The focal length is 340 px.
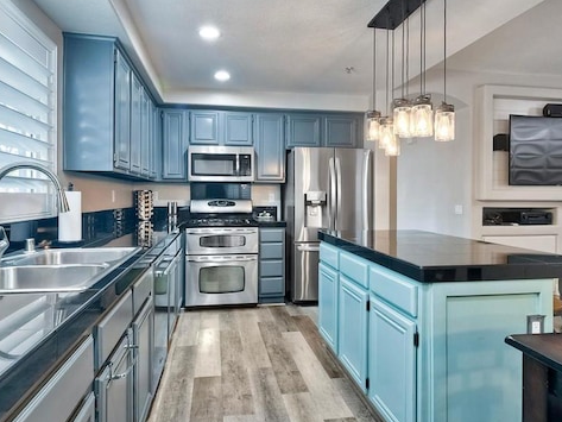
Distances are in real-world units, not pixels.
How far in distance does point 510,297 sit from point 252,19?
7.28 feet

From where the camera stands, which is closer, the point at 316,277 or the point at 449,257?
the point at 449,257

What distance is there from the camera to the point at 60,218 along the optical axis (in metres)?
1.78

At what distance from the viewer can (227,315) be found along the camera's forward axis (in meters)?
3.57

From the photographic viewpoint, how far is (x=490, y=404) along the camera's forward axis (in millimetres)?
1505

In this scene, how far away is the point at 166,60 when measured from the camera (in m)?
3.02

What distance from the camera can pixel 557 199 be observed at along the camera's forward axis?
4.02 meters

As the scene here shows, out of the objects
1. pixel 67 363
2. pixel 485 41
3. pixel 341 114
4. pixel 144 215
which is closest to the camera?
pixel 67 363

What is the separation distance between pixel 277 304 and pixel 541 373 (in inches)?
125

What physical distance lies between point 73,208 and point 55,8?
3.67 ft

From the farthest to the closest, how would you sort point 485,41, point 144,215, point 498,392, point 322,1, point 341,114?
point 341,114
point 144,215
point 485,41
point 322,1
point 498,392

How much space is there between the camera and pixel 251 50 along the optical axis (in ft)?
9.31

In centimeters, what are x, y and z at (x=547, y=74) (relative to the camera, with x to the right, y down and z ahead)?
(305, -158, 400)

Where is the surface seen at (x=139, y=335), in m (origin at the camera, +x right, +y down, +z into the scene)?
(-0.65, 0.57, 1.57)

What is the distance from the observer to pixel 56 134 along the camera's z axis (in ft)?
6.67

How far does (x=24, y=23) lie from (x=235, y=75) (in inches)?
79.6

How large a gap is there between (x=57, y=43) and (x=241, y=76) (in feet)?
5.89

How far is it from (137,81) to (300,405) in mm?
2695

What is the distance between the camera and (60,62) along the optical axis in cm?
207

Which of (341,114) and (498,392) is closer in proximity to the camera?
(498,392)

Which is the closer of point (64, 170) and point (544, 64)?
point (64, 170)

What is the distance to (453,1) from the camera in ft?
6.92

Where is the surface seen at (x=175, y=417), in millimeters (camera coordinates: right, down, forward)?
(-589, 1140, 1928)
